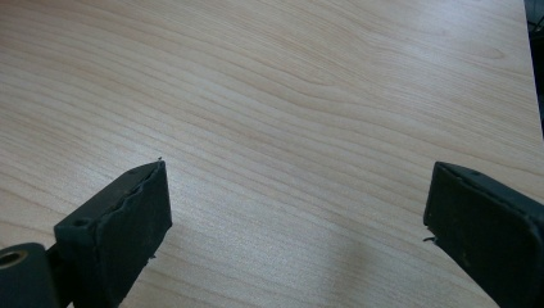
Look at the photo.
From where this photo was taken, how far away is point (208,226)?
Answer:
about 121 mm
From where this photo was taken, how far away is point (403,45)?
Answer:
about 195 mm
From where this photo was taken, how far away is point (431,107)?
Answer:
about 171 mm
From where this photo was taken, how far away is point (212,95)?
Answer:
about 153 mm
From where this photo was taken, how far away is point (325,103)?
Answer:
about 161 mm
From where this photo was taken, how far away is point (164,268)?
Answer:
about 111 mm
